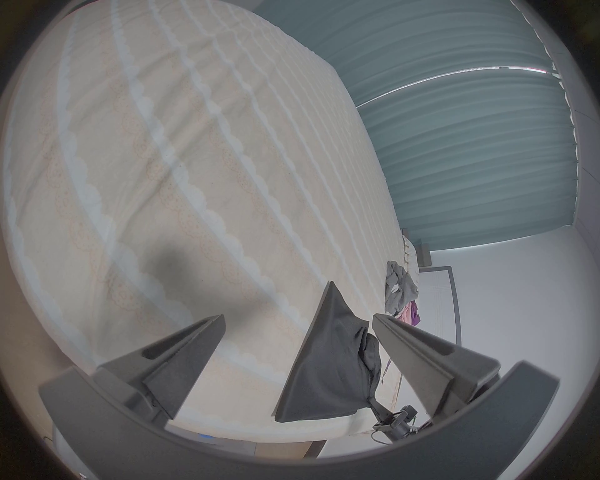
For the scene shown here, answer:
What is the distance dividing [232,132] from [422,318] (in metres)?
1.65

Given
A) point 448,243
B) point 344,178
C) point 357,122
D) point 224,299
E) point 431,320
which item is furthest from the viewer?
point 448,243

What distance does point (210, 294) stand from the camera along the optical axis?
127 millimetres

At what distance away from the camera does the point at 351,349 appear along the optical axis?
0.28 metres

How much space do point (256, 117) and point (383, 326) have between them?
0.888ft

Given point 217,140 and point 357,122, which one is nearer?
point 217,140

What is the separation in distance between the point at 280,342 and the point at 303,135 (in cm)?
33.9

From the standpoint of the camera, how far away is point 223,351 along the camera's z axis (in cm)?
12.4

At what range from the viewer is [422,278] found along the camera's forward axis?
4.475 ft

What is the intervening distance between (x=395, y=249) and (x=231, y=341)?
0.99m

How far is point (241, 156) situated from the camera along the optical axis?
0.17 m

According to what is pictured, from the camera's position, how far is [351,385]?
25.6 centimetres

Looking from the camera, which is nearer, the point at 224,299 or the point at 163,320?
the point at 163,320

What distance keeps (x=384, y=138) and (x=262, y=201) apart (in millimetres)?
1516

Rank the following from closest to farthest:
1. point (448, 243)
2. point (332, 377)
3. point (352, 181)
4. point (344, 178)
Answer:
point (332, 377) < point (344, 178) < point (352, 181) < point (448, 243)

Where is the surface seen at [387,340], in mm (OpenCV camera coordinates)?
(47, 53, 71)

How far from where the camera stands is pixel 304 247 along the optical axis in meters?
0.23

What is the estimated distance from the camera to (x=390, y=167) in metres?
1.31

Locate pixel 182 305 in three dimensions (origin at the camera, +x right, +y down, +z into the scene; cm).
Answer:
(-9.3, 5.2, 10.7)

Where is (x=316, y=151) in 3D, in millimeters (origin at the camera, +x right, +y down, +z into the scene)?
(34, -181, 304)

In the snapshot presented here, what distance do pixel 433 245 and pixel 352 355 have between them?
6.473 ft

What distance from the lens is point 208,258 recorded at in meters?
0.13

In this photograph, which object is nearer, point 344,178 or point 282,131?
point 282,131
